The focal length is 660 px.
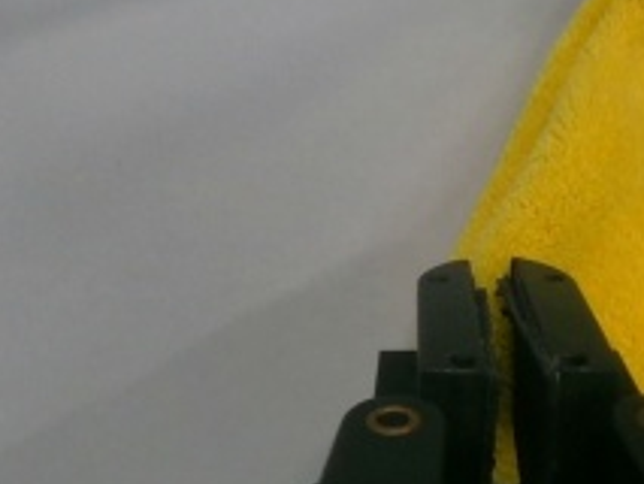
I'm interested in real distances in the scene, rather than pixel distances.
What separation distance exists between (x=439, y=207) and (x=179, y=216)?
2.18 inches

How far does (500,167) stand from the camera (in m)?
0.148

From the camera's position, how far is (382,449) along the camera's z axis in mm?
64

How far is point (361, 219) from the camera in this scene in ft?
0.470

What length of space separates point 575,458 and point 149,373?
0.080 metres

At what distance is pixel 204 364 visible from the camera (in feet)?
0.410

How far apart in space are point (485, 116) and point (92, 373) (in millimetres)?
105

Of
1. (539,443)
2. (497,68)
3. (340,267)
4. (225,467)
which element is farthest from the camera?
(497,68)

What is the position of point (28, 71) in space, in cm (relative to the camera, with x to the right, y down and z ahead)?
(-6.4, -3.8, 16.1)

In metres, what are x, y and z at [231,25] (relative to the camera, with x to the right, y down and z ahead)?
(-0.022, -0.054, 0.172)

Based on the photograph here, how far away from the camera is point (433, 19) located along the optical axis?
0.583ft

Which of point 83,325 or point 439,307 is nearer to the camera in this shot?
point 439,307

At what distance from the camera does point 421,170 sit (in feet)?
0.495

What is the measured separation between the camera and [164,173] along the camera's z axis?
147 millimetres

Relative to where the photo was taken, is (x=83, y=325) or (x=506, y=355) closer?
(x=506, y=355)

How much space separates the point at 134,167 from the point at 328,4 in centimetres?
6.9

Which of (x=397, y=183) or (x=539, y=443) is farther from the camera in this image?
(x=397, y=183)

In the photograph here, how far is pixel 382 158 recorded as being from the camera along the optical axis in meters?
0.152

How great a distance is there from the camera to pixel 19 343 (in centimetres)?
12.6

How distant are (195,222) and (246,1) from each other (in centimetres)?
6.8

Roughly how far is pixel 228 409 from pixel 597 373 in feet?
0.235

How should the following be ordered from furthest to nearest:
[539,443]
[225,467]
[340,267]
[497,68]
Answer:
[497,68]
[340,267]
[225,467]
[539,443]

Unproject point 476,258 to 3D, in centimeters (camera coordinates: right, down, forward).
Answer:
(2.6, 0.3, 10.6)
